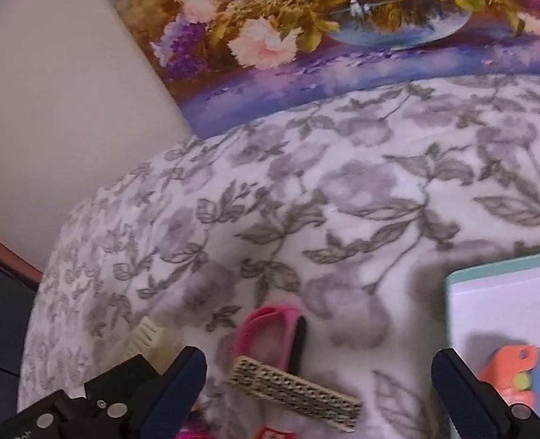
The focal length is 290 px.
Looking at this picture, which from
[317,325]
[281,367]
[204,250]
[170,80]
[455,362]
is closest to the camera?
[455,362]

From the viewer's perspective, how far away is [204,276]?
250 millimetres

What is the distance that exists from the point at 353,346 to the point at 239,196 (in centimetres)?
19.1

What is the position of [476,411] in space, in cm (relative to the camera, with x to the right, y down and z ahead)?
(5.9, 5.4, 5.5)

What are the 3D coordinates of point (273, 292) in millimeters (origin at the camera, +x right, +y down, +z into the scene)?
(2, 55, 219)

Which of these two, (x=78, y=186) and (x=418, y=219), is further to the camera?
(x=78, y=186)

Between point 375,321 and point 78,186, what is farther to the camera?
point 78,186

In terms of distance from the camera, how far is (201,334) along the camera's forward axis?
0.23 meters

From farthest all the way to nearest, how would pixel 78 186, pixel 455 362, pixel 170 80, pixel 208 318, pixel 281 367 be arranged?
pixel 78 186
pixel 170 80
pixel 208 318
pixel 281 367
pixel 455 362

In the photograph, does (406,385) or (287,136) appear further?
(287,136)

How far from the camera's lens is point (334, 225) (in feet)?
0.74

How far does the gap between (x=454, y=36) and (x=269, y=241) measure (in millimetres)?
309

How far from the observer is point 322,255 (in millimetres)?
217

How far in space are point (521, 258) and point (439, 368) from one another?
0.300ft

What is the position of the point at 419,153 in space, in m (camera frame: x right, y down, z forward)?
(0.128, -0.062, 0.229)

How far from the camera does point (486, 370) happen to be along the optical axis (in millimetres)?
108

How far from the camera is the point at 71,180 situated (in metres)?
0.59

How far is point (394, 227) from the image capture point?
0.20 m

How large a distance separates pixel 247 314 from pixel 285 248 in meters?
0.06

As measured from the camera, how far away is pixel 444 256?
170 millimetres

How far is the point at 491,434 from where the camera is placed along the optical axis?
4.4cm

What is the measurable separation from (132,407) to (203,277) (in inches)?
7.23

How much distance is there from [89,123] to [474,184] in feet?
2.02
